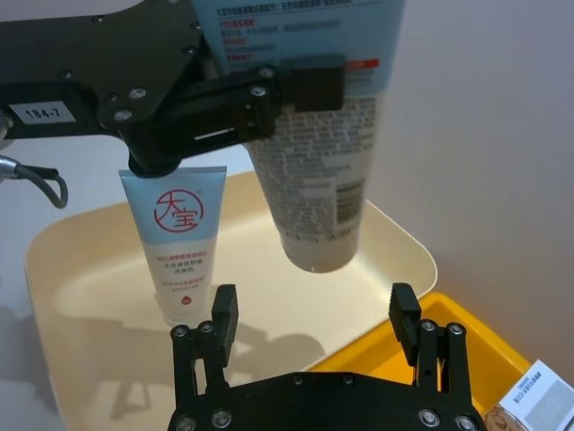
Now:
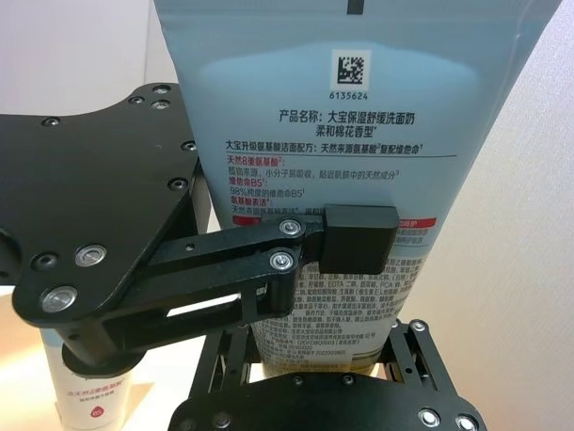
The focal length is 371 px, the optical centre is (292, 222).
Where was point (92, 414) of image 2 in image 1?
[182, 302]
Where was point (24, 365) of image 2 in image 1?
[129, 265]
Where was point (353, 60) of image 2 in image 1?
out of view
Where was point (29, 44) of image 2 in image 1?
out of view
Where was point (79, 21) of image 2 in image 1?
out of view
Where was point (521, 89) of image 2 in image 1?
out of view
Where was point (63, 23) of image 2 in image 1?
out of view
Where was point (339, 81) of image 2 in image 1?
out of view
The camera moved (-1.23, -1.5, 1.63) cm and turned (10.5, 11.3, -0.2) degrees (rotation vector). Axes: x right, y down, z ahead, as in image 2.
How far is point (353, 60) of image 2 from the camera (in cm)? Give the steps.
In image 1: out of view, so can't triangulate
Depth: about 6.2 cm
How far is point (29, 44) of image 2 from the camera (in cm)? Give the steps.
In image 1: out of view, so can't triangulate
Depth: about 50.5 cm
